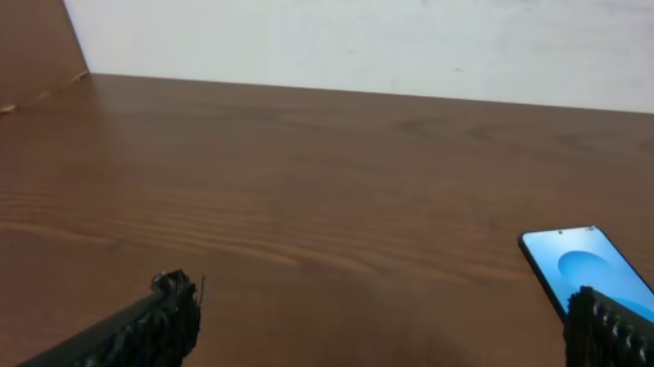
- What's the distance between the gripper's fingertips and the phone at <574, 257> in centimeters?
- 28.7 centimeters
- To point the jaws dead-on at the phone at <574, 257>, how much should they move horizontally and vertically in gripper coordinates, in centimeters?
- 15.5 centimeters right and 14.0 centimeters down
